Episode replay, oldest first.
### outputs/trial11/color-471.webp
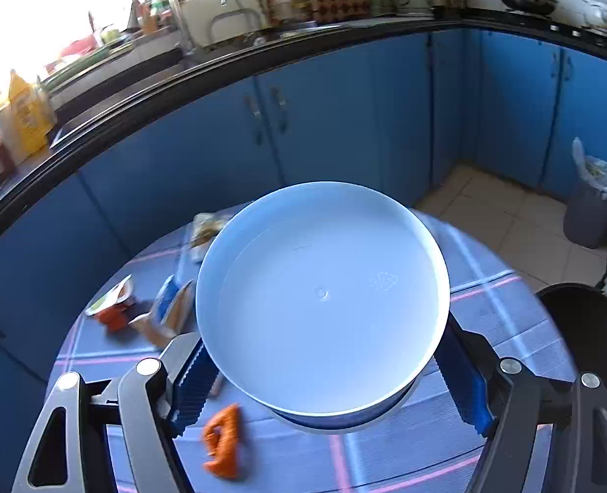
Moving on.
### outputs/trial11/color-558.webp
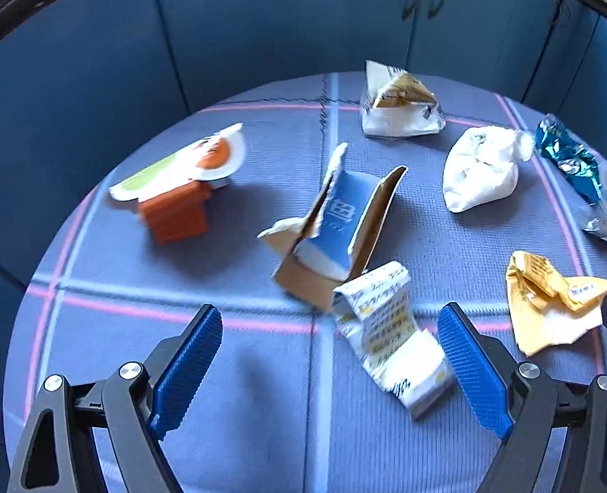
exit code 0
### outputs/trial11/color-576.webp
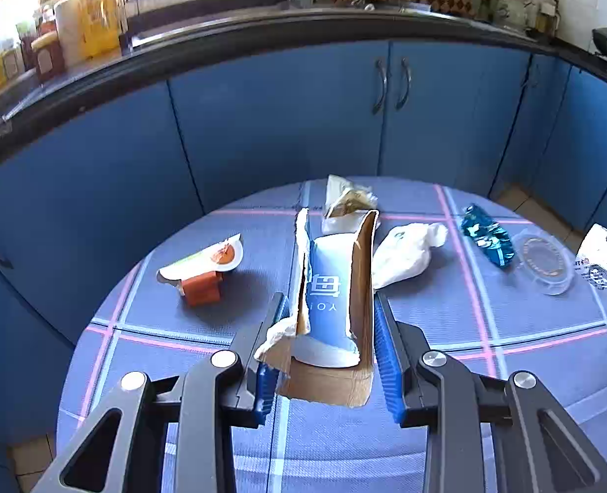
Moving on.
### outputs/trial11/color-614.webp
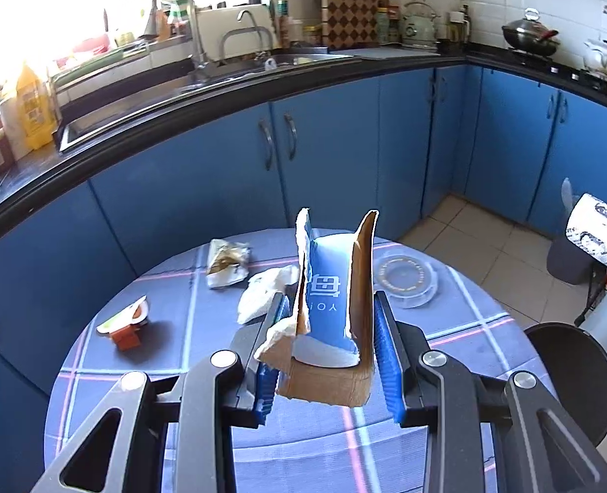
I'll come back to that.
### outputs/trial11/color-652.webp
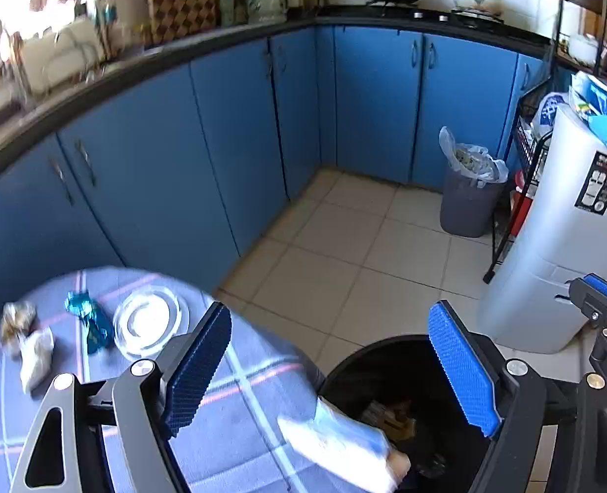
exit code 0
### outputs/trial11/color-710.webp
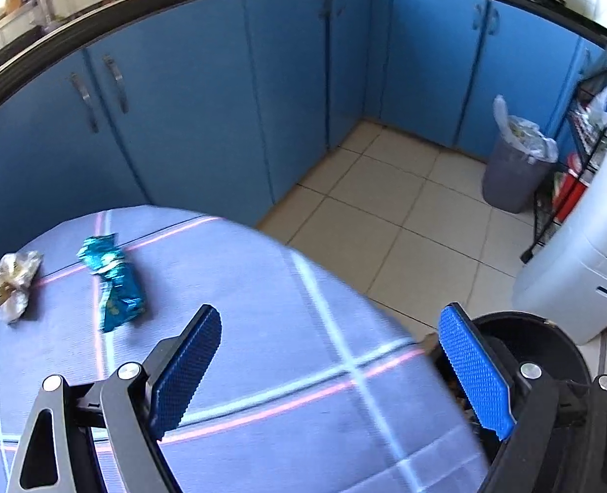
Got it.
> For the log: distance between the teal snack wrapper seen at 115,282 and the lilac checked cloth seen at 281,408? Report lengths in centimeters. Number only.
14.3
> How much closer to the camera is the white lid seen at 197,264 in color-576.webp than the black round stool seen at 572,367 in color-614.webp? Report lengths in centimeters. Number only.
8.0
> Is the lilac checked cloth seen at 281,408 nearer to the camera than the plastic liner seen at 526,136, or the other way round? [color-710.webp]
lilac checked cloth
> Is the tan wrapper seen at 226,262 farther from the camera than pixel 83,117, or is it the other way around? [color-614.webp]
pixel 83,117
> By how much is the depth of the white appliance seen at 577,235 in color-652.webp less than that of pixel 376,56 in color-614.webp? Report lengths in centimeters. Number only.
31.9
